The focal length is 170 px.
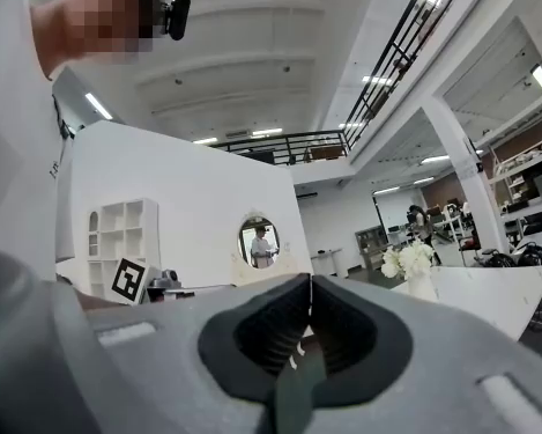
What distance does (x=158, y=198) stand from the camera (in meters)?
2.13

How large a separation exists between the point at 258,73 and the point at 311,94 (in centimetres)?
201.3

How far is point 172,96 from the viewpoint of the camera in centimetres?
485.3

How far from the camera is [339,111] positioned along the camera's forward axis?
6.04 m

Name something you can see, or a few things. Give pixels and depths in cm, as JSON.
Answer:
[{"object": "flowers", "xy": [410, 262], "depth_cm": 37.7}]

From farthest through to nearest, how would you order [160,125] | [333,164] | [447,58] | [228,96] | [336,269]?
[160,125], [228,96], [336,269], [333,164], [447,58]

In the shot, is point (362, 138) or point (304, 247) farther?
point (362, 138)

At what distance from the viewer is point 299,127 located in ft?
23.59

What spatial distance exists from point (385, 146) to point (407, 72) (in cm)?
133.1

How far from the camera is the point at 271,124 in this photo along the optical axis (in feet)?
22.40

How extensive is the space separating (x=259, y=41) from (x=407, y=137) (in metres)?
4.64

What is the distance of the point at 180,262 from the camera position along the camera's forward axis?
2.01 metres

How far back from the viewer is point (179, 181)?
217.4 cm

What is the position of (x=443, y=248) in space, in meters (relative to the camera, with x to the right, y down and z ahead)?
(5.252, 1.211, 3.901)

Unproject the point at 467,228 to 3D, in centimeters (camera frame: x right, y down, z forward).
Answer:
(674.2, 71.9, 385.6)

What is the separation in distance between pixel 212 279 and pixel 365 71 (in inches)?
286.25

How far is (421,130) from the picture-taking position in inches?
93.40

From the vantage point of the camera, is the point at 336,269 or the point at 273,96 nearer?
the point at 336,269
